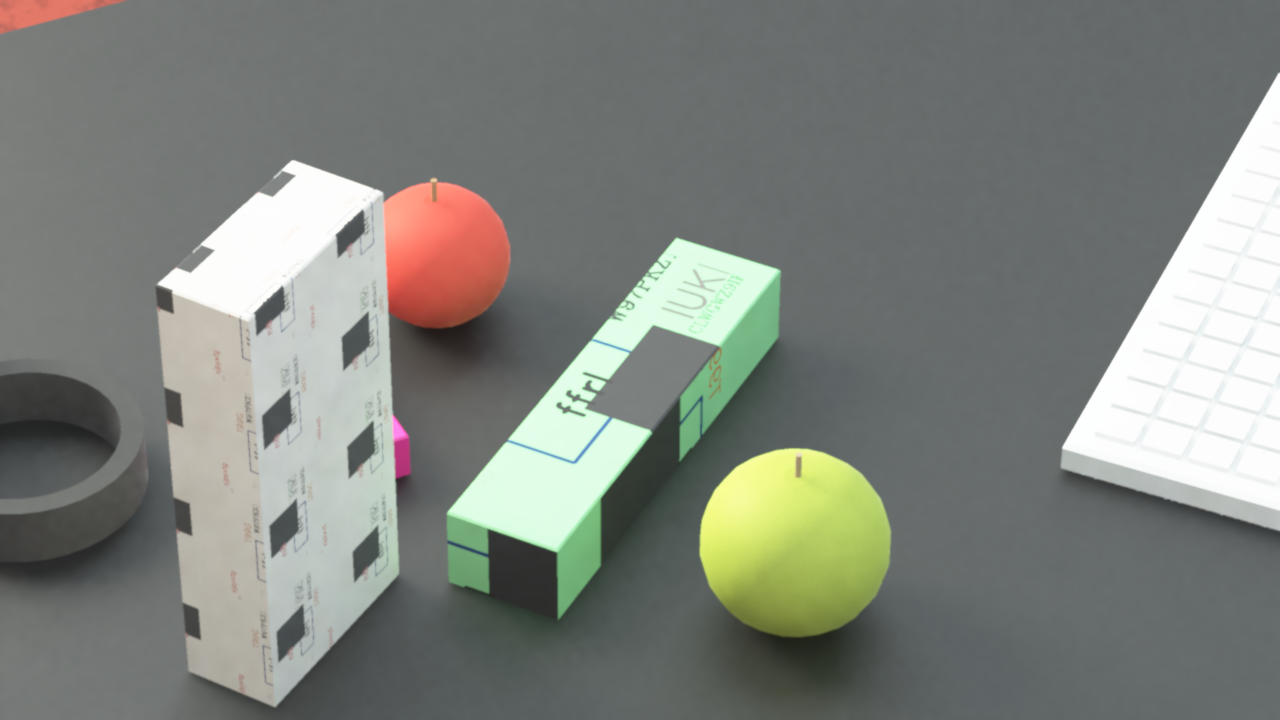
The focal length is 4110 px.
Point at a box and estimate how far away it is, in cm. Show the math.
Position in the image: (613, 429)
Endpoints: (557, 381), (672, 471)
Apparent size = sqrt((672 - 557)^2 + (471 - 381)^2) = 146 px
Physical size: about 5.7 cm
Depth = focal length * physical size / apparent size = 4110 * 5.7 / 146 = 160.5 cm
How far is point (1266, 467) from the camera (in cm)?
157.5
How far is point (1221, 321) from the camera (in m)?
1.646
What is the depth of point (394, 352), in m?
1.655
